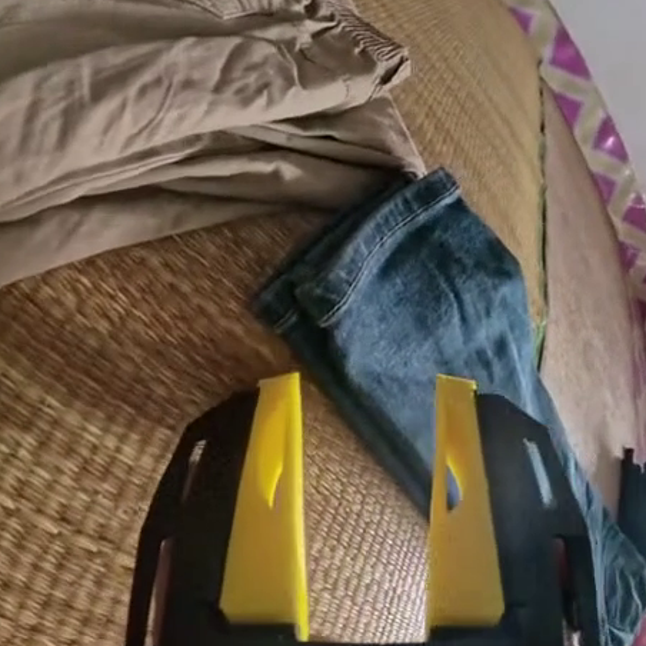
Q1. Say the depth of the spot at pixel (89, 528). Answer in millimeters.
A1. 160 millimeters

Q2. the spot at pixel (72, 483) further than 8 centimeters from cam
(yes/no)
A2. yes

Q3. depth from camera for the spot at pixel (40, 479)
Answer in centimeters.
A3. 15.3 centimeters

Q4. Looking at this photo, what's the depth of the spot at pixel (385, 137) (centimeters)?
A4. 34.3 centimeters

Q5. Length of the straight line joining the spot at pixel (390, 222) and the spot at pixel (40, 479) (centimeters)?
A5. 29.0 centimeters

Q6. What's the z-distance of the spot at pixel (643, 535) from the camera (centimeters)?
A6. 78.6 centimeters

